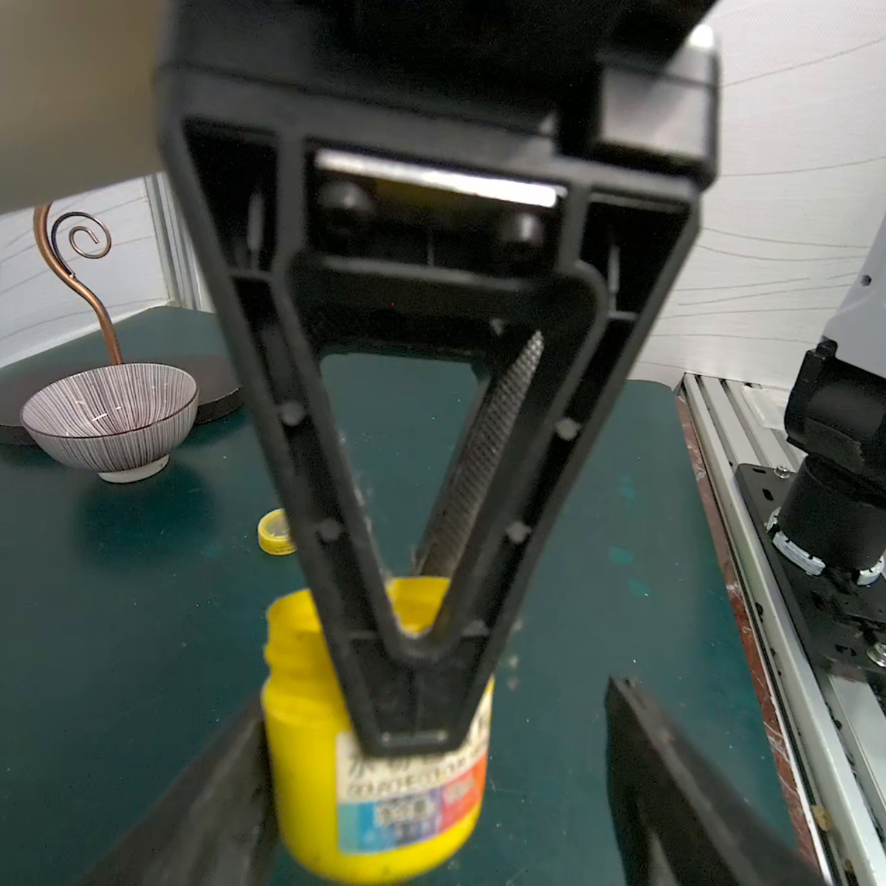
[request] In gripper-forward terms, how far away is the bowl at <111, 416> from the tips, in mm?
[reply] 298mm from the fingertips.
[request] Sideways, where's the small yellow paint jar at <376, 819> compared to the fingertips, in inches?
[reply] 0.5in left.
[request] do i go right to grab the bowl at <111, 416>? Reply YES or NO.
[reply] NO.
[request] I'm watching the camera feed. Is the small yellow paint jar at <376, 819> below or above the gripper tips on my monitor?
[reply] The small yellow paint jar at <376, 819> appears below the gripper tips in the photo.
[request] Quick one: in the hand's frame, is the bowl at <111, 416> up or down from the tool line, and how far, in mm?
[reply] It's 84mm down.
